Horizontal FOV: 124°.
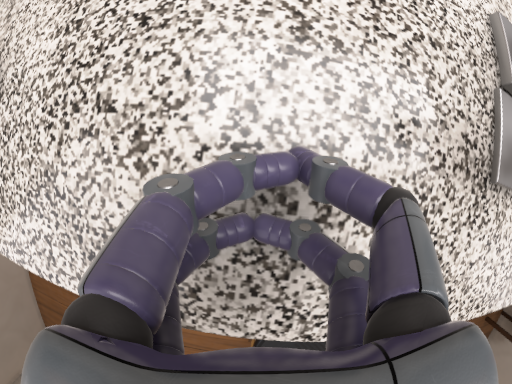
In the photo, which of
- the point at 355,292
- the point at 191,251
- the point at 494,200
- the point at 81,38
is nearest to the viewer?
the point at 355,292

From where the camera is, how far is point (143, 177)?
0.549 feet

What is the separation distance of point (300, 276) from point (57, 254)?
0.799 ft

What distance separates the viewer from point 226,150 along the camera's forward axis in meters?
0.164

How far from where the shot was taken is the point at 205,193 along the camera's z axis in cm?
9.3

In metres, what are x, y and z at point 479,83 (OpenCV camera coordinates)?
(0.239, -0.116, 0.151)

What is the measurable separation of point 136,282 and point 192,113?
13.9 centimetres

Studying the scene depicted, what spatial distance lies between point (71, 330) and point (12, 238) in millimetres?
313

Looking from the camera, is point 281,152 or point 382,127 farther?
point 382,127

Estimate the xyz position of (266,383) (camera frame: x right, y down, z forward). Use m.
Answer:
(0.001, 0.024, 0.023)

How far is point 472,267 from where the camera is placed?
0.181 m

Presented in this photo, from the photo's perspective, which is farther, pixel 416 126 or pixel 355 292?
pixel 416 126

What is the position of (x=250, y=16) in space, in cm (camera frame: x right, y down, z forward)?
(-0.4, -13.7, 14.8)

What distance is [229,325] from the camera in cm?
18.7

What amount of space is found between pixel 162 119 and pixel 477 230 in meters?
0.327

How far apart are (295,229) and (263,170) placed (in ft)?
0.144

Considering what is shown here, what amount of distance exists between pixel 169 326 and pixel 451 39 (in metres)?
0.322

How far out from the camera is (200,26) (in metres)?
0.149

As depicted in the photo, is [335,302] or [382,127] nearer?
[335,302]

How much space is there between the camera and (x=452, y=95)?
0.507ft

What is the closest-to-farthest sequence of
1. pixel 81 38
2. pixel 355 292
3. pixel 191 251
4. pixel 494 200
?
pixel 355 292 < pixel 191 251 < pixel 81 38 < pixel 494 200

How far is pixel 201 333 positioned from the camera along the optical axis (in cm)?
120.6

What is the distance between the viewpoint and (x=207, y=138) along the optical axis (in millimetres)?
163
